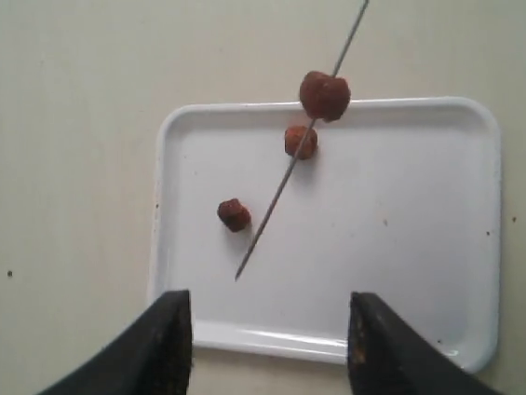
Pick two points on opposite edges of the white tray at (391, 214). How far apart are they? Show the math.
Real span ≈ 26.0 cm
Edges: (155, 215), (499, 236)
Span in the image = √((499 - 155)² + (236 - 215)²) = 345 px
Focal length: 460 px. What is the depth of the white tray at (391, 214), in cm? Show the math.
Distance = focal length × real span / span in the image = 460 × 26.0 / 345 = 34.7 cm
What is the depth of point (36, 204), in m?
0.41
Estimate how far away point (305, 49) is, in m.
0.36
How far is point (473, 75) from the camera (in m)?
0.33
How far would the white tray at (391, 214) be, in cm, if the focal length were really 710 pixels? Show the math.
Distance = focal length × real span / span in the image = 710 × 26.0 / 345 = 53.5 cm
